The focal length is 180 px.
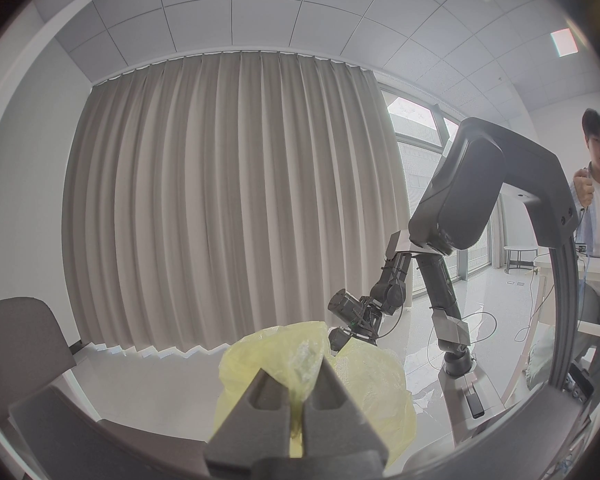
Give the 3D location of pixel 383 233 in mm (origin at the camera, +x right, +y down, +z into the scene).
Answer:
(791, -67, 1597)

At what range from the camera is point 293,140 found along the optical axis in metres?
1.398

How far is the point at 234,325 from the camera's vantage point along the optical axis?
128.1 centimetres

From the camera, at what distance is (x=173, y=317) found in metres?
1.142

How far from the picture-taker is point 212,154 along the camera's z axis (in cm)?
121.2

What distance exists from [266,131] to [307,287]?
133.6cm

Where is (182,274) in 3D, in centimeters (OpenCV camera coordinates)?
(-91.9, 26.5, 121.7)

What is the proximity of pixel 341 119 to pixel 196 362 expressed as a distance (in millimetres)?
2420

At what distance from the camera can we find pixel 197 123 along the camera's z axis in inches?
46.91

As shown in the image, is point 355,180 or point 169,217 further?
point 355,180

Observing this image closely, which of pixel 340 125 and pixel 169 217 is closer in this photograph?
pixel 169 217

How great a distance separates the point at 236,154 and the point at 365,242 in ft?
4.268

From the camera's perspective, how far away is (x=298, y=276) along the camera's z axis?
138.0 centimetres

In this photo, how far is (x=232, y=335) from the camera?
50.34 inches

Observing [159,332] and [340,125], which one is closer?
[159,332]

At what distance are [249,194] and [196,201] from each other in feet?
1.379

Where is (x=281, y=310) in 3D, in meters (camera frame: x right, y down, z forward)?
(-0.145, 0.577, 1.388)

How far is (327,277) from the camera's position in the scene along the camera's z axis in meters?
1.461

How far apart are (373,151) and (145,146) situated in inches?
81.91

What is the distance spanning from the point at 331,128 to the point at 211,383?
7.169ft

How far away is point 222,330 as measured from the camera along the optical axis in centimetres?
129.3
